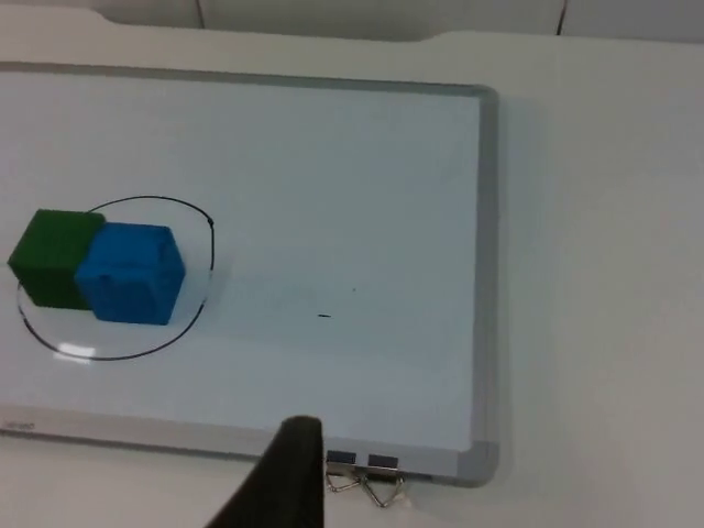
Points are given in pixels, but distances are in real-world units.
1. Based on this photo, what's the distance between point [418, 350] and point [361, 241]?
4.2 inches
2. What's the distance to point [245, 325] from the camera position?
18.3 inches
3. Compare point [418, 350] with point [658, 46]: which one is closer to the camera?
point [418, 350]
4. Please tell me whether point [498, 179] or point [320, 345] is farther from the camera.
point [498, 179]
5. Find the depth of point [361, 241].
20.1 inches
